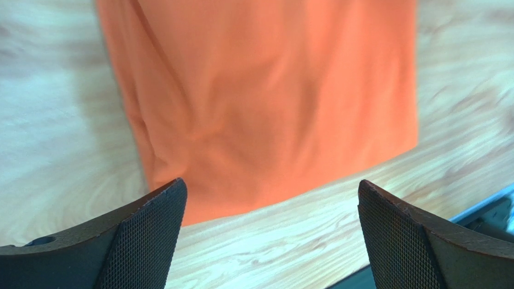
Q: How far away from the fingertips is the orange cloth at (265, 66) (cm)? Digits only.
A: 11.0
